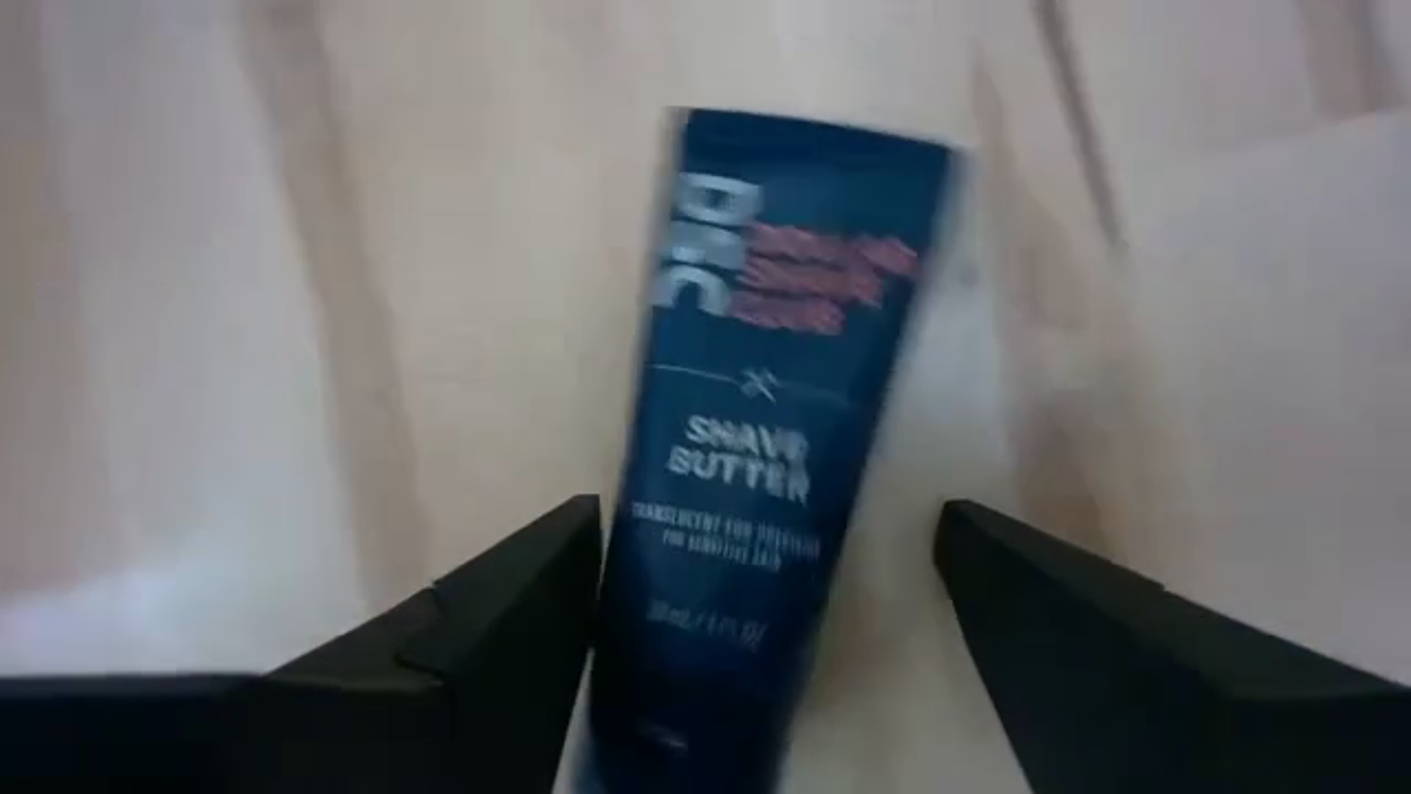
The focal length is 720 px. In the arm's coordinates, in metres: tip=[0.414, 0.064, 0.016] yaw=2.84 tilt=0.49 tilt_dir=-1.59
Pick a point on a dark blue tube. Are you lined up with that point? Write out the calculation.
Dark blue tube: at (759, 442)
Where the gripper would land: (778, 528)
Error right in the image ≈ -0.001 m
Error up in the image ≈ 0.012 m
Image right, in the arm's axes = (cos(yaw), sin(yaw)) = (cos(2.84), sin(2.84)) = (-0.955, 0.297)
Image up, in the arm's axes = (-sin(yaw), cos(yaw)) = (-0.297, -0.955)
Move = error right · image right + error up · image up = -0.001 · (-0.955, 0.297) + 0.012 · (-0.297, -0.955) = (-0.003, -0.012) m
Goal = tip + move = (0.414, 0.064) + (-0.003, -0.012) = (0.411, 0.052) m
Distance to move = √((-0.003)² + (-0.012)²) = 0.012 m
Lined up (within 0.02 m)? 0.012 < 0.02, so yes
